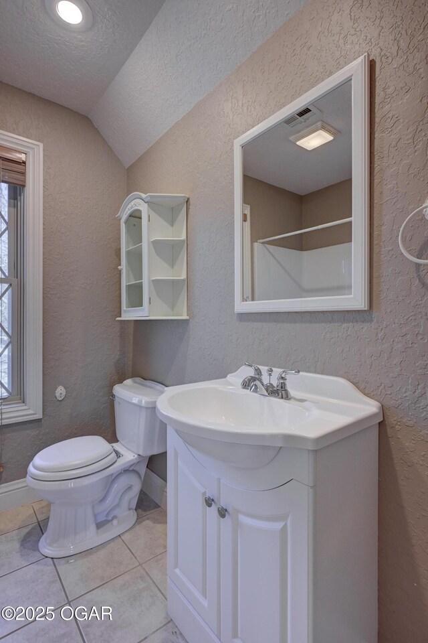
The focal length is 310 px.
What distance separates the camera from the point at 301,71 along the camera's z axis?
116 cm

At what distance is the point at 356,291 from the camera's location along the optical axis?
100cm

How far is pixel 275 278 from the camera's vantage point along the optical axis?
4.24ft

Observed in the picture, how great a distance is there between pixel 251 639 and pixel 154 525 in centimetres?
101

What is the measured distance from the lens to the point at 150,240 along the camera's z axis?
179 centimetres

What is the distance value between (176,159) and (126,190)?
72 centimetres

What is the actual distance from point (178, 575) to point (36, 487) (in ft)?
2.58

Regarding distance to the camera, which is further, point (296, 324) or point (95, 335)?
point (95, 335)

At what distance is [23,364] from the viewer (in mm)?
2006

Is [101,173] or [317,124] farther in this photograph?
[101,173]

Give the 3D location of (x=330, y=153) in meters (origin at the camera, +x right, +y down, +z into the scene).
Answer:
(0.41, -0.59, 1.10)

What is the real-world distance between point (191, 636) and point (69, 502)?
0.79 m

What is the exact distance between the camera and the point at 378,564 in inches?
38.1

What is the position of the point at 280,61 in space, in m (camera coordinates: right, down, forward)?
(0.26, -1.01, 1.23)

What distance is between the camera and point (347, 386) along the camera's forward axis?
1024mm

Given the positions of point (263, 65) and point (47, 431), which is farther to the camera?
point (47, 431)

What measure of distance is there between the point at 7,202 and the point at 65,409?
54.1 inches

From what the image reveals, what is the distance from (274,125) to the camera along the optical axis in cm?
125

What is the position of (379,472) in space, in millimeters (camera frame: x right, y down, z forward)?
(509, 464, 967)

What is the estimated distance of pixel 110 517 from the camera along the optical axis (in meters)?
1.73

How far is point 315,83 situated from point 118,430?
1.97 meters

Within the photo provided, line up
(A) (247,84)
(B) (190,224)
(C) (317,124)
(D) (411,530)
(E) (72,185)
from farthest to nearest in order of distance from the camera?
1. (E) (72,185)
2. (B) (190,224)
3. (A) (247,84)
4. (C) (317,124)
5. (D) (411,530)

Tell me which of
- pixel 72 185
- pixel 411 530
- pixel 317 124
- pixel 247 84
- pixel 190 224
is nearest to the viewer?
pixel 411 530
